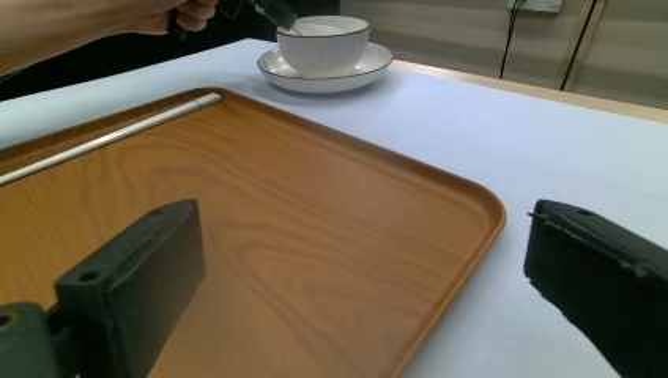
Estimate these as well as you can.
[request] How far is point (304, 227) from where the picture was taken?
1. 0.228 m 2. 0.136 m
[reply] 1
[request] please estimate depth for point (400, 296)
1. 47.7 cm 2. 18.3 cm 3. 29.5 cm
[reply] 2
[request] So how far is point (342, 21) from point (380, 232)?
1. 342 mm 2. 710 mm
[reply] 1
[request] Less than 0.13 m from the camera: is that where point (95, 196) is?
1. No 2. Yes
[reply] 1
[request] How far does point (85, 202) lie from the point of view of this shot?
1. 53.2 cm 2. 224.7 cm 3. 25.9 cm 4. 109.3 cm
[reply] 3
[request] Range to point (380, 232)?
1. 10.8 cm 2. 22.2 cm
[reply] 2
